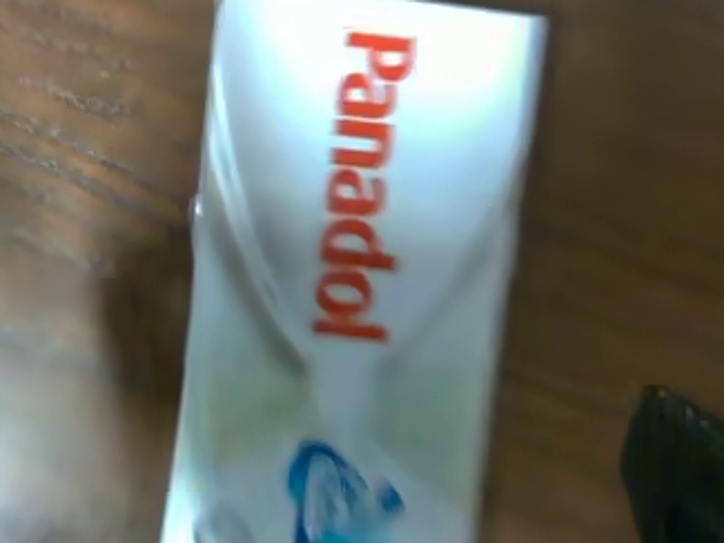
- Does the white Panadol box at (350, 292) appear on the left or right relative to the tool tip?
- right
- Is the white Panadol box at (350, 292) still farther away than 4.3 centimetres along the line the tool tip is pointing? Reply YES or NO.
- NO
